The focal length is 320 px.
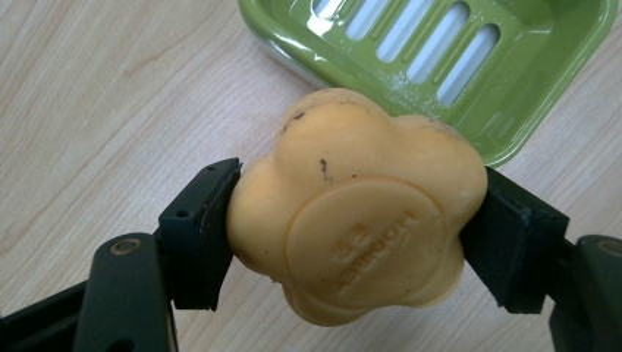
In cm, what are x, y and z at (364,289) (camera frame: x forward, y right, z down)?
(7.3, 1.3, 2.6)

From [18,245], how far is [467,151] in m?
0.214

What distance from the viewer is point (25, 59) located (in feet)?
0.505

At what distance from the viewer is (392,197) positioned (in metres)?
0.065

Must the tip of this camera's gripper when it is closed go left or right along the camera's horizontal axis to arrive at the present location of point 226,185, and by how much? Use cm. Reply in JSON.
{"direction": "left", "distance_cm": 3.2}

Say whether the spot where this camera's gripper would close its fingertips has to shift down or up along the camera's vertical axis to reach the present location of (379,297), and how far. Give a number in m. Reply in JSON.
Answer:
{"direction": "down", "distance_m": 0.022}

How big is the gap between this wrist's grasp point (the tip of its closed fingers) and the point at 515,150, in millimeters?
69

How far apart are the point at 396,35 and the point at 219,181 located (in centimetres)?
10.6

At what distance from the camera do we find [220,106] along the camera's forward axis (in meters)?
0.156

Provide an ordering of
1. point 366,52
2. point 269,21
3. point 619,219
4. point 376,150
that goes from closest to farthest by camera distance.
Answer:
point 376,150 < point 269,21 < point 366,52 < point 619,219

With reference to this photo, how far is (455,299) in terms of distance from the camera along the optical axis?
167 mm

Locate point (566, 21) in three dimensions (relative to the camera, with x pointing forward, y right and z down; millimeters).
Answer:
(124, 101, -61)

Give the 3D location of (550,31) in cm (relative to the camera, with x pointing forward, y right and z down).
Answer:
(13.0, 9.9, -5.9)

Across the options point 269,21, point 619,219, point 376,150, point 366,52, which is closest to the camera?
point 376,150

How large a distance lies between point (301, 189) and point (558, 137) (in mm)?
155

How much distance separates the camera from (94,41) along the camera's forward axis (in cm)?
15.3

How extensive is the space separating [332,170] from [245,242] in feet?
0.089

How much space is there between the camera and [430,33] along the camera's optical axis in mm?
141

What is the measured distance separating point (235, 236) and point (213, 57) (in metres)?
0.109

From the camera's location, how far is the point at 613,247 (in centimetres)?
6.2

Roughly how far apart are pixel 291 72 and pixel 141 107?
76 millimetres

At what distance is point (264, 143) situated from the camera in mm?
158

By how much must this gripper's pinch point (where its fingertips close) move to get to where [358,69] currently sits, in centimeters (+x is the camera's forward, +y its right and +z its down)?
(2.1, 1.0, -5.1)

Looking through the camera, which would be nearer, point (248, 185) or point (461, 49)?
point (248, 185)

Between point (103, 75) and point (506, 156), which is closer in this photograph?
point (506, 156)

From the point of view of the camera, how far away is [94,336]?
4.7 centimetres
